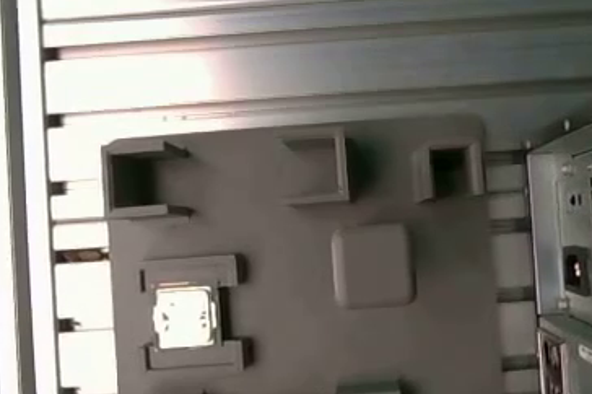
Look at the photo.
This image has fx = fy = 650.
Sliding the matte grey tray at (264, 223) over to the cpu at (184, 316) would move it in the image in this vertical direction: down.
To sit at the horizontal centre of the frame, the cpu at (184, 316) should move right.
